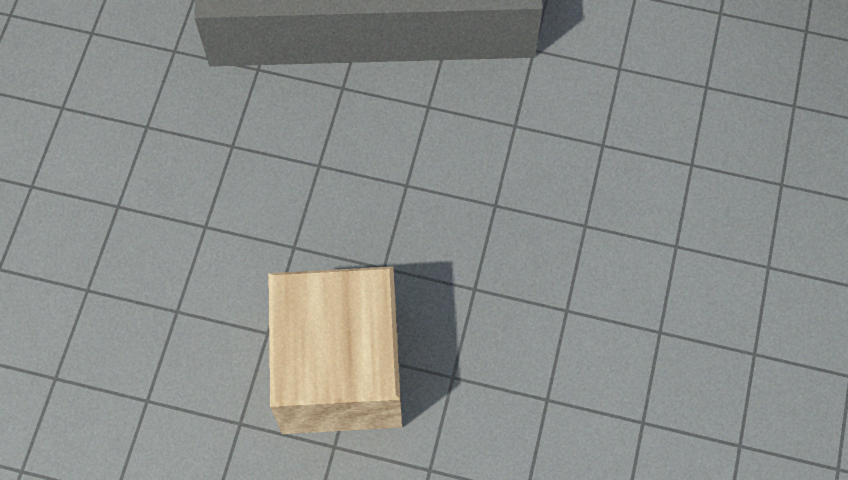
Depth reading at the block at (334,350)?
A) 6 cm
B) 19 cm
C) 10 cm
D) 34 cm
=> D) 34 cm
Would you mind estimating how wide the block at (334,350) is? Roughly is fine.
=> 3 cm
